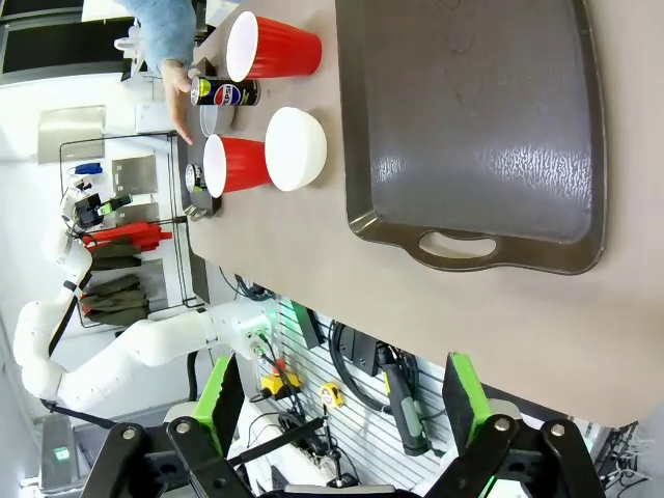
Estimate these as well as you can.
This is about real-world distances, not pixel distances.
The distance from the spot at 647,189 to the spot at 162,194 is 4.306 m.
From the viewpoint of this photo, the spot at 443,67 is 0.317 m away.
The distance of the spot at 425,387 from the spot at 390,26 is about 0.557 m.
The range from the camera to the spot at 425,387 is 0.618 m.
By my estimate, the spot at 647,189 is 0.198 m from the camera.
